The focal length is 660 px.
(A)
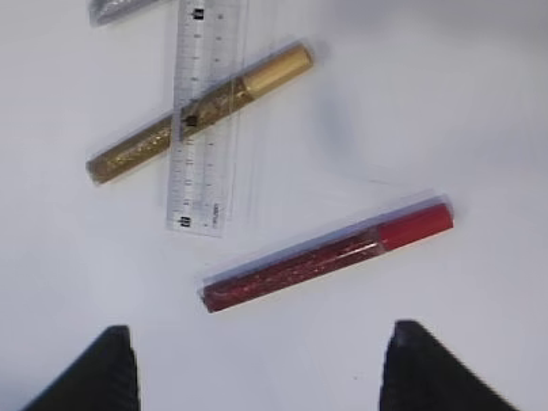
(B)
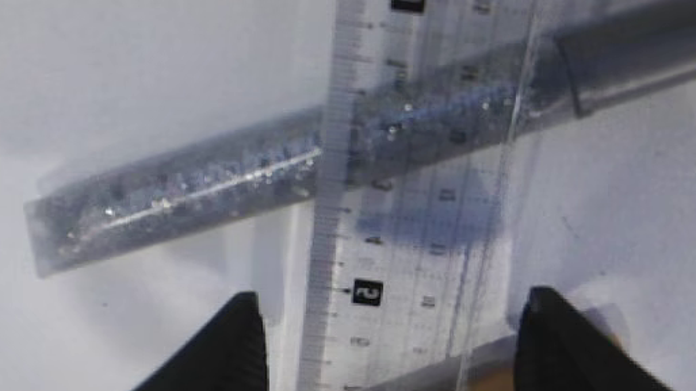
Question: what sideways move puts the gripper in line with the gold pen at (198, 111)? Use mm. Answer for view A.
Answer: left by 23

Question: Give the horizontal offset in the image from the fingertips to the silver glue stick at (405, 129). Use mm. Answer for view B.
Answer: right by 3

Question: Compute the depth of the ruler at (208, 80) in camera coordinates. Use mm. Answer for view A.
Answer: 319

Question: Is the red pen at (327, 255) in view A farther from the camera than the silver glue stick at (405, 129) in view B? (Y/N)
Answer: Y

